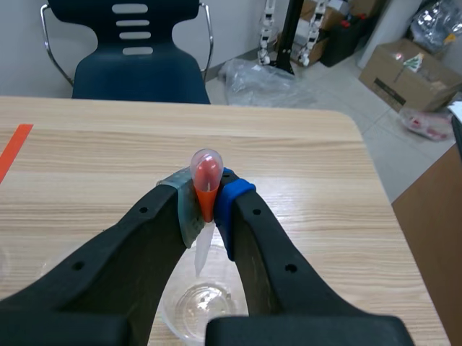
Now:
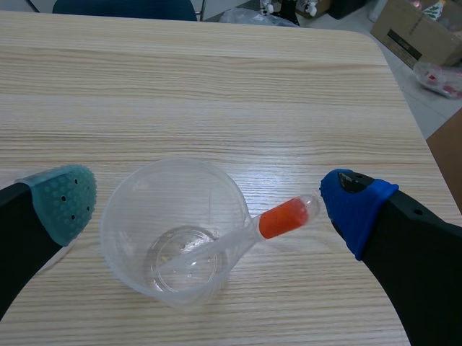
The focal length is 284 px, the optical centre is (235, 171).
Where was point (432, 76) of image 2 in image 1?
[416, 121]
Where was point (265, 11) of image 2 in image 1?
[262, 61]
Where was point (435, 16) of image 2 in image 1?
[416, 67]
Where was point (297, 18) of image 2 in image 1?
[291, 66]
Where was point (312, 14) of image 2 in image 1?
[305, 63]
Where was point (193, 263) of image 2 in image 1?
[211, 313]
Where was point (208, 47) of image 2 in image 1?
[218, 128]
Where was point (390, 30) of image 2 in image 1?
[377, 78]
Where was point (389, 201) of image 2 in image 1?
on the gripper
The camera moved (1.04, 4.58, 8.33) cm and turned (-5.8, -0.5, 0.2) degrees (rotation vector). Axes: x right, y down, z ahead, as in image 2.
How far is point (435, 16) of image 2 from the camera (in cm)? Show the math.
In image 1: (416, 67)
Lens distortion: small
Corrected for the turn = (416, 67) rotated by (5.8, 0.5, -0.2) degrees = (427, 32)
Parallax in y = 32 − 16 = 16 px
Pixels from centre = 32 − 171 = -139 px
Depth = (focal length × move down − pixels from centre × move ahead) ÷ parallax = (284 × 4.58 − (-139) × 8.33) ÷ 16 = (1300.72 − (-1157.87)) ÷ 16 = 2458.59 ÷ 16 = 153.7 cm
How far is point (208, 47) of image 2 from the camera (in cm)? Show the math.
In image 1: (218, 128)
Lens distortion: small
Corrected for the turn = (218, 128) rotated by (5.8, 0.5, -0.2) degrees = (220, 98)
Parallax in y = 98 − 47 = 51 px
Pixels from centre = 98 − 171 = -73 px
Depth = (focal length × move down − pixels from centre × move ahead) ÷ parallax = (284 × 4.58 − (-73) × 8.33) ÷ 51 = (1300.72 − (-608.09)) ÷ 51 = 1908.81 ÷ 51 = 37.4 cm
